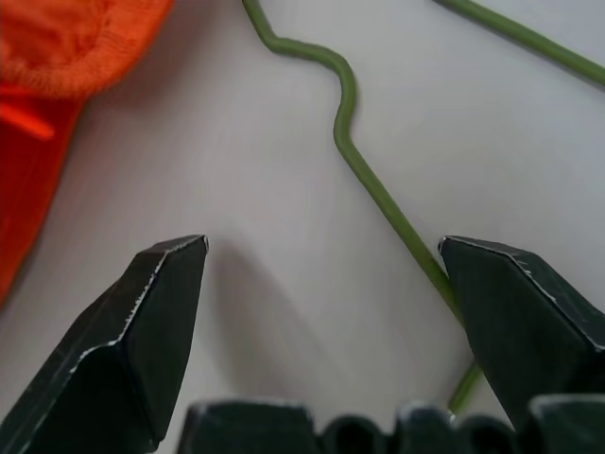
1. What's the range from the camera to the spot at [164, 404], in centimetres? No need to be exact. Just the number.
7
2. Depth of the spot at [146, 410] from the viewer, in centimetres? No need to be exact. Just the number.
6
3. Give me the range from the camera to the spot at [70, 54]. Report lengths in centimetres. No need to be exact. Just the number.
10
